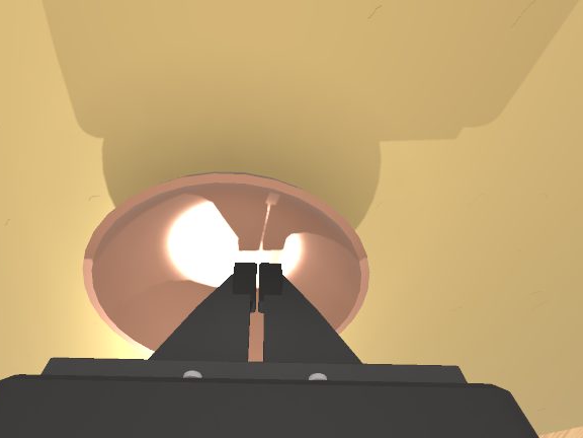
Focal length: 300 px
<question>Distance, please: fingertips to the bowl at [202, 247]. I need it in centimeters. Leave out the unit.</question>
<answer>2.6</answer>
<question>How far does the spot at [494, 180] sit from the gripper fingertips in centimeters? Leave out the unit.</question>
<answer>10.5</answer>
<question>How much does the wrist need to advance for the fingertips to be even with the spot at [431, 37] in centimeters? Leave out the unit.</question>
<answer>1.3</answer>
